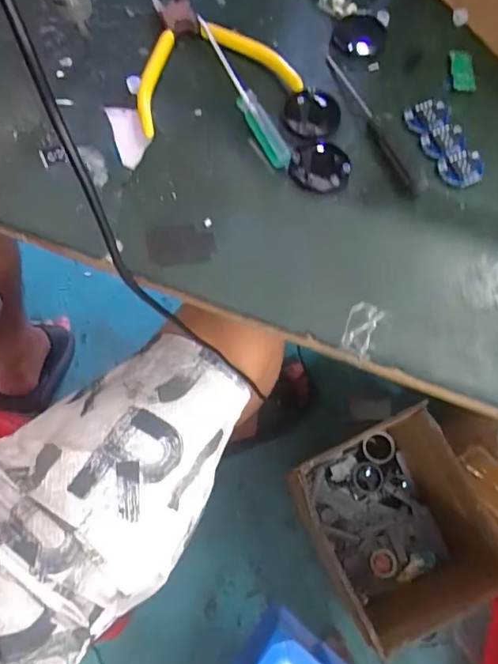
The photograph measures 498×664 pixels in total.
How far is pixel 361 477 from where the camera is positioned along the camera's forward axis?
924 mm

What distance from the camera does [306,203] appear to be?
0.307 metres

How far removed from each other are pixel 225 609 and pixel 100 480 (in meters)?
0.615

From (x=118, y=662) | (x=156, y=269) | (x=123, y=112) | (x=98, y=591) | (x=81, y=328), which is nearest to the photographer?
(x=156, y=269)

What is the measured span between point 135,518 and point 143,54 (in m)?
0.373

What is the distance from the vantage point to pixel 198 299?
289mm

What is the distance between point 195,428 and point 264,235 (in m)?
0.237

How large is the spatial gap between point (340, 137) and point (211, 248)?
115 millimetres

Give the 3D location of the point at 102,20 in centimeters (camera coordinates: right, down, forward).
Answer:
(-10.3, -21.9, 34.6)

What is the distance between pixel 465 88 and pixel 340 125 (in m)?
0.094

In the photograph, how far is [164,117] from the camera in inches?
12.72

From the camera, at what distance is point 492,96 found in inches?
13.14

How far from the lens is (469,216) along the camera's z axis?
1.006ft

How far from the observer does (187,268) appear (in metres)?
0.293

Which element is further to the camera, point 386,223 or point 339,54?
point 339,54

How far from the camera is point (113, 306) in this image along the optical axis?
42.60 inches

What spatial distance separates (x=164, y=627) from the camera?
3.039 ft

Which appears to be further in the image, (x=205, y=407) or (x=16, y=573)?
(x=205, y=407)

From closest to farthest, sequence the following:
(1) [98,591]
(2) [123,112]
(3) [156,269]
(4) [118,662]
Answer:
(3) [156,269]
(2) [123,112]
(1) [98,591]
(4) [118,662]

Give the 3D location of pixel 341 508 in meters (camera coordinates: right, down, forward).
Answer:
(0.171, 0.328, 0.921)

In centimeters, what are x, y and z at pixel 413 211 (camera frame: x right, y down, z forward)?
(10.1, -7.5, 30.2)

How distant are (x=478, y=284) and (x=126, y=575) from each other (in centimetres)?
39.6

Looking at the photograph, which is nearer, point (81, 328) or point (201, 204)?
point (201, 204)
